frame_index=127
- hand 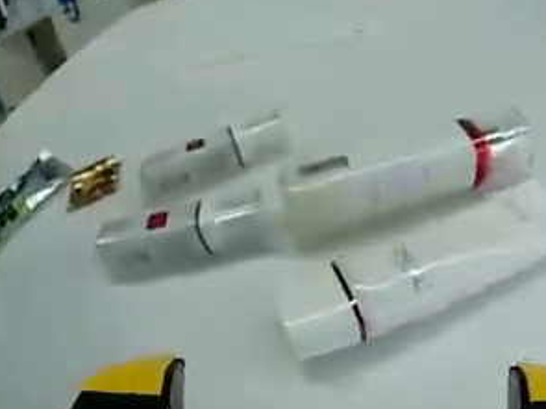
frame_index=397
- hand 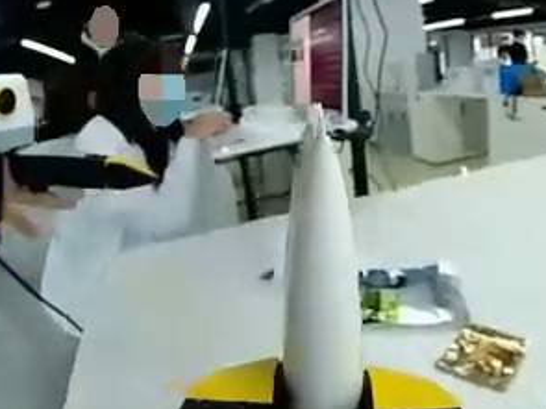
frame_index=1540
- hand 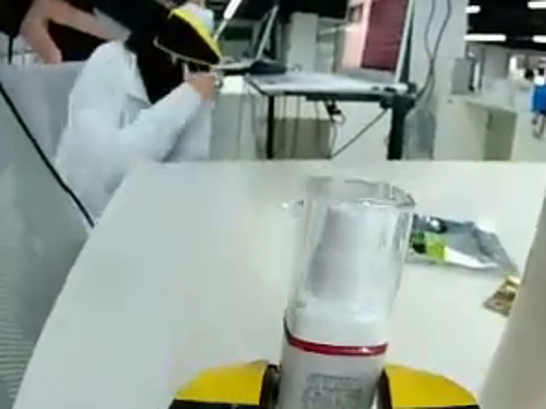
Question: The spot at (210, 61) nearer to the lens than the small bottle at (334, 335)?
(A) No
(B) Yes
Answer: (A) No

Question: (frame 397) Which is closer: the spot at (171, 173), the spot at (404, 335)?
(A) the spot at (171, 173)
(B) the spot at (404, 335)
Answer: (B) the spot at (404, 335)

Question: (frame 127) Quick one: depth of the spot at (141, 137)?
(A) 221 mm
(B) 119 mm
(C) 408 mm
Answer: (C) 408 mm

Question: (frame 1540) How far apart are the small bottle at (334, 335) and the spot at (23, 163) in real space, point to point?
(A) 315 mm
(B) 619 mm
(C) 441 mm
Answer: (A) 315 mm

